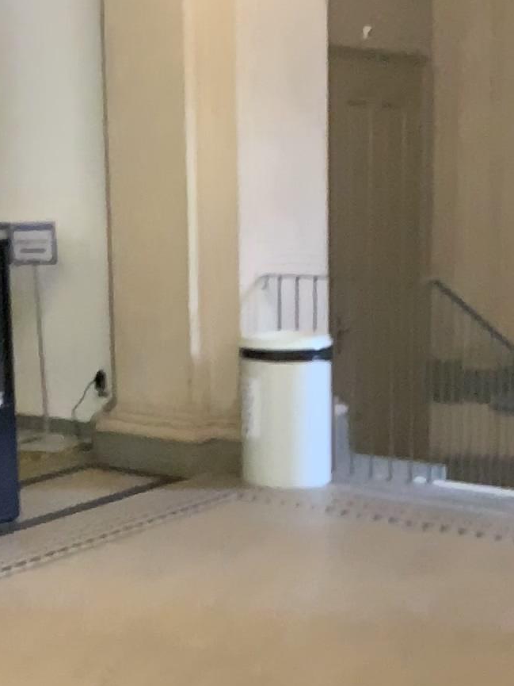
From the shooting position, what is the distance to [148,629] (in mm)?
4146

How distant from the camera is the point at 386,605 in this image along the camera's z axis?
4.39 metres

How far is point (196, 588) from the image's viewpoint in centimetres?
457

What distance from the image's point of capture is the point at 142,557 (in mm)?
4927
